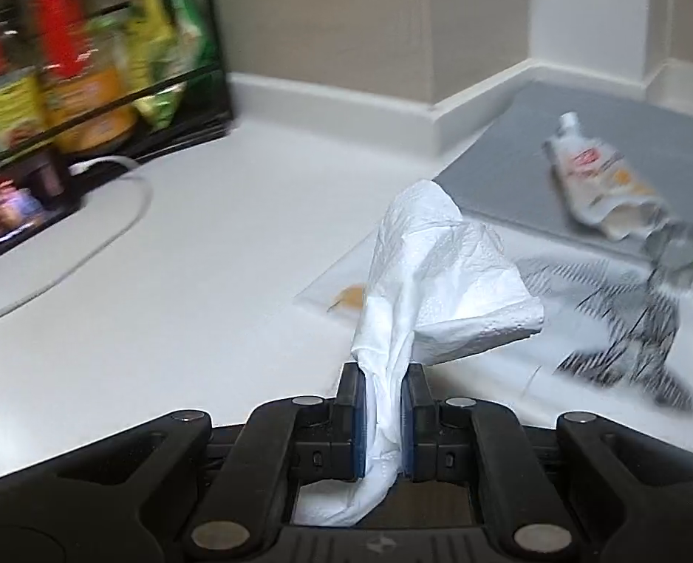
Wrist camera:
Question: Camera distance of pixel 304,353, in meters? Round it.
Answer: It's roughly 0.35 m from the lens.

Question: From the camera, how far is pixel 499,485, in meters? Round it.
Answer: Depth: 0.07 m.

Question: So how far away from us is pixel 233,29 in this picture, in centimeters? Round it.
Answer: I'd say 63 cm.

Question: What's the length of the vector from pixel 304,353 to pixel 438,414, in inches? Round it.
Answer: 10 in or so.

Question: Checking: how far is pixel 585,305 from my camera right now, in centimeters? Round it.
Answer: Roughly 33 cm from the viewpoint.

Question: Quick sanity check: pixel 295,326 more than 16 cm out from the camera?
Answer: yes

